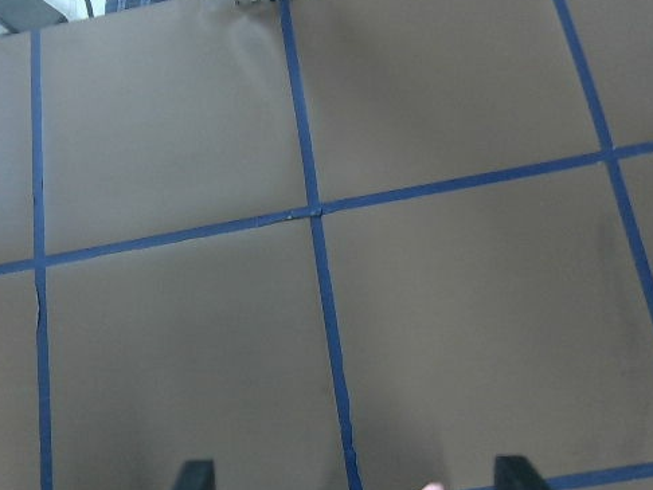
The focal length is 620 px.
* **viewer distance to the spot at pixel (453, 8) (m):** 0.568
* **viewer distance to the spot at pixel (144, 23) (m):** 0.597
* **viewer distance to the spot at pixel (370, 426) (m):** 0.472
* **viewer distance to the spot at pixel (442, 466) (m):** 0.460
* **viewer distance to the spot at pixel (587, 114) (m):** 0.527
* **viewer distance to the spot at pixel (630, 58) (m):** 0.537
